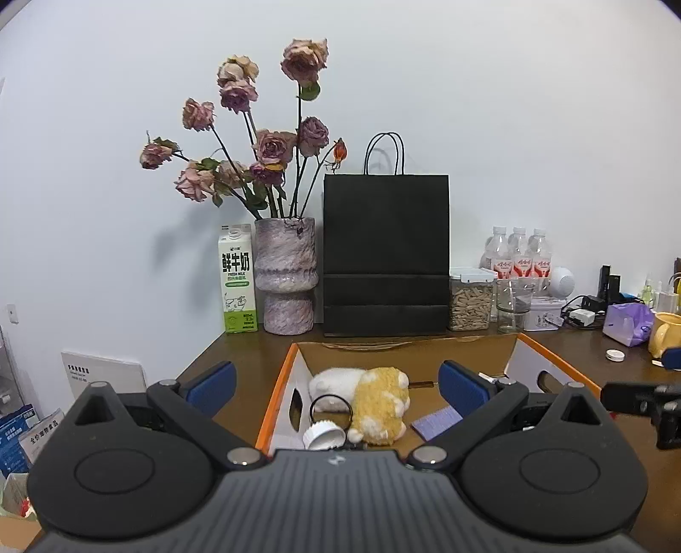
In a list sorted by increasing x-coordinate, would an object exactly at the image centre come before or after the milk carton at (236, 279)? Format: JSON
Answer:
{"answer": "after"}
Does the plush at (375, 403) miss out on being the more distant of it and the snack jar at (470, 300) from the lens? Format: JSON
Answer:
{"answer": "yes"}
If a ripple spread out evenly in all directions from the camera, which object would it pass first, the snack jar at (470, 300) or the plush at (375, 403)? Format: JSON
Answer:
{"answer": "the plush"}
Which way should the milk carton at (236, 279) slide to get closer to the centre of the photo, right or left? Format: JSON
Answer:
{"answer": "right"}
